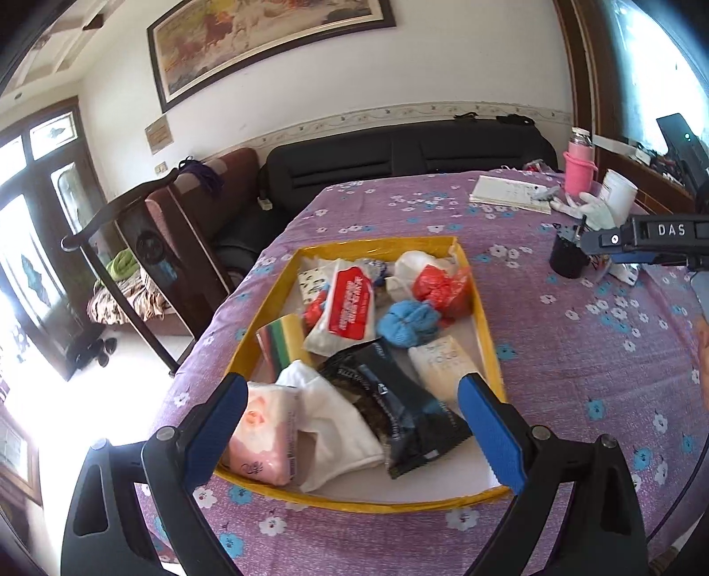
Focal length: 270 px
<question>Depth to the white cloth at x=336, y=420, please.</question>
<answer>The camera is 19.0 centimeters from the white cloth at x=336, y=420.</answer>
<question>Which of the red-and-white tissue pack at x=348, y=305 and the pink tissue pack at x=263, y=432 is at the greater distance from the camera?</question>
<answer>The red-and-white tissue pack, by depth.</answer>
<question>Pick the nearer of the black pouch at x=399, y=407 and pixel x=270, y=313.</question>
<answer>It's the black pouch at x=399, y=407.</answer>
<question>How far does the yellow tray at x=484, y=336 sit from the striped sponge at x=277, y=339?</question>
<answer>I get 19.5 centimeters.</answer>
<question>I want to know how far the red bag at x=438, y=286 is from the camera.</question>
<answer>Roughly 27.6 centimeters from the viewpoint.</answer>
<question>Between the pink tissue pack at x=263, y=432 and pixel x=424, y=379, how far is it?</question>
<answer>Around 13.6 centimeters, point to point.</answer>
